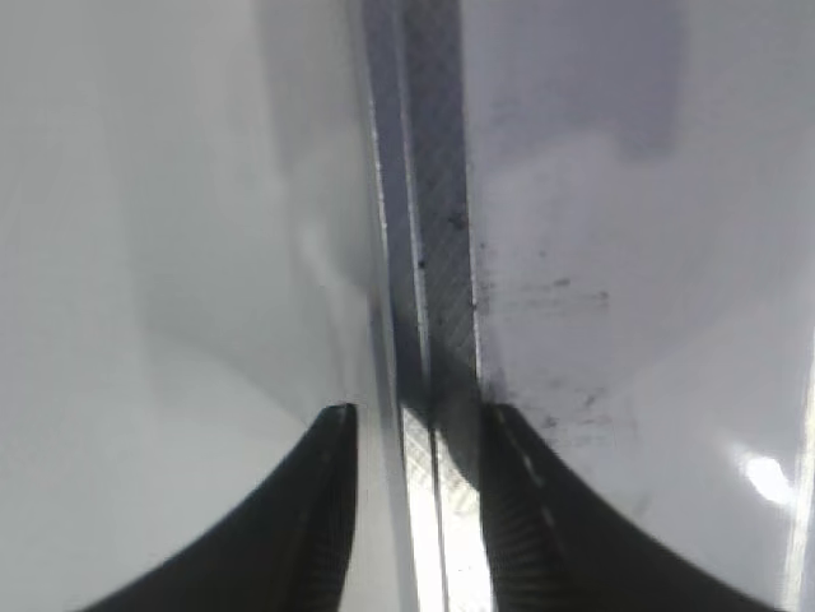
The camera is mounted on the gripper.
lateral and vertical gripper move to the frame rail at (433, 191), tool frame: 0.2 cm right / 5.2 cm up.
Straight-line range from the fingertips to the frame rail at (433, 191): 5.3 cm.
